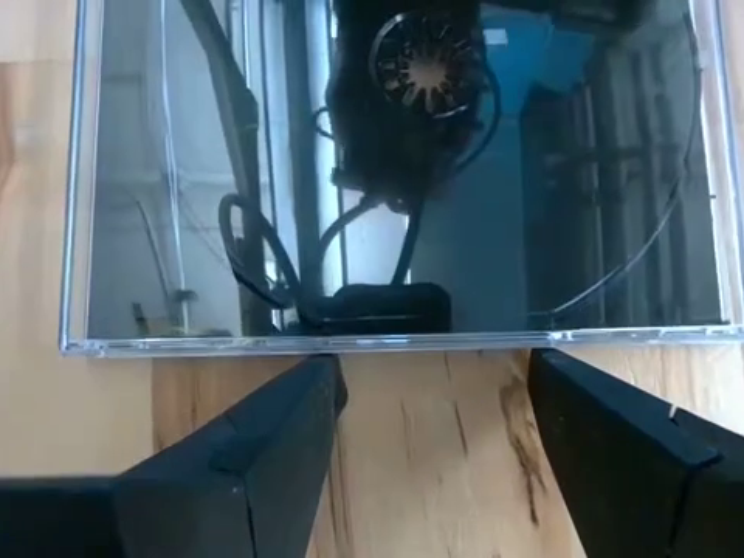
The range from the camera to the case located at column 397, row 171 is 111 mm.
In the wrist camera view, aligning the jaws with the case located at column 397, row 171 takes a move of 8 mm left and 39 mm up.
